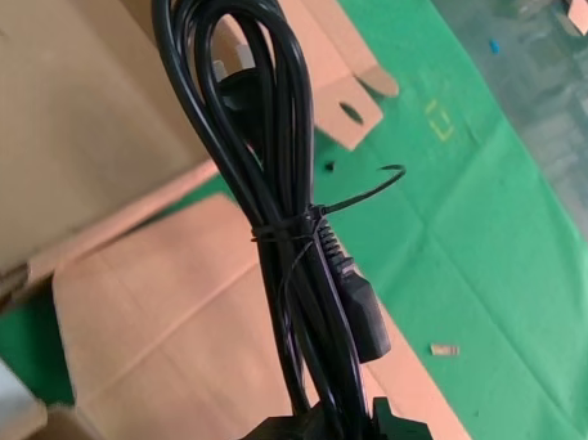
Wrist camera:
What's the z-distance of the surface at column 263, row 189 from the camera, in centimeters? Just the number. 13.8
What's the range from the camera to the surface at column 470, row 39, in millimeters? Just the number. 2810
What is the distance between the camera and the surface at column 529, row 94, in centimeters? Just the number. 308.7
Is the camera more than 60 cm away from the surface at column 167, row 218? no
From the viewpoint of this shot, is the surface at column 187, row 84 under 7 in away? yes
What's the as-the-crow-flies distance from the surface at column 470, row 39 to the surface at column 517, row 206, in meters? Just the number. 2.573
